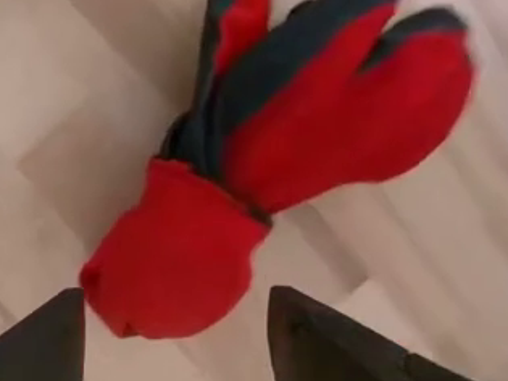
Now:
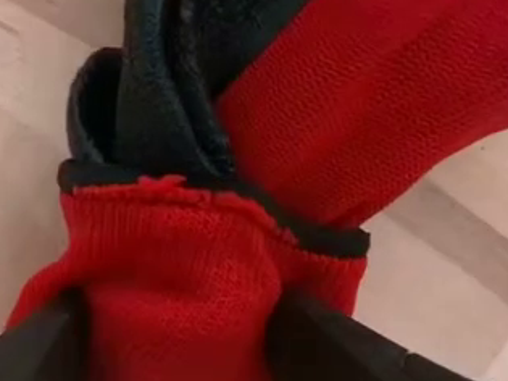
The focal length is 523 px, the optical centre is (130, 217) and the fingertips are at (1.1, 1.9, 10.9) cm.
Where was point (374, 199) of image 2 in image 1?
[283, 202]
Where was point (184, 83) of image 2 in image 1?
[210, 131]
